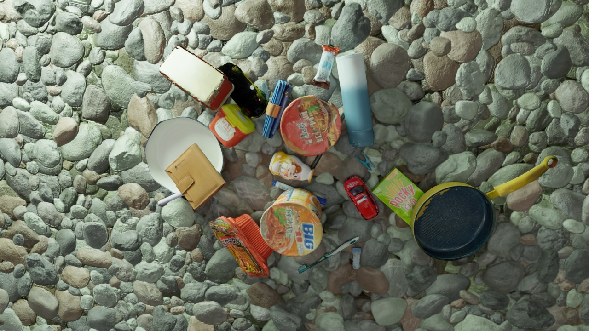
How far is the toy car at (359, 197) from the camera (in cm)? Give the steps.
Edges: (348, 177), (374, 217)
True size across the line of sight: about 11.9 cm
Size in the image = sqrt((374 - 348)^2 + (217 - 177)^2) = 48 px
Focal length: about 420 px
Distance = focal length * true size / size in the image = 420 * 11.9 / 48 = 104.1 cm
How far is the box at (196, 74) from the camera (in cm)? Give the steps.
Edges: (167, 56), (226, 99)
True size across the line of sight: about 17.1 cm
Size in the image = sqrt((226 - 167)^2 + (99 - 56)^2) = 73 px
Distance = focal length * true size / size in the image = 420 * 17.1 / 73 = 98.4 cm
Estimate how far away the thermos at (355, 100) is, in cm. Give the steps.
Edges: (349, 54), (363, 146)
True size across the line of sight: about 22.1 cm
Size in the image = sqrt((363 - 349)^2 + (146 - 54)^2) = 93 px
Distance = focal length * true size / size in the image = 420 * 22.1 / 93 = 99.8 cm
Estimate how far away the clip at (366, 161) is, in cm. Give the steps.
Edges: (356, 155), (371, 171)
True size across the line of sight: about 5.4 cm
Size in the image = sqrt((371 - 356)^2 + (171 - 155)^2) = 22 px
Distance = focal length * true size / size in the image = 420 * 5.4 / 22 = 103.1 cm
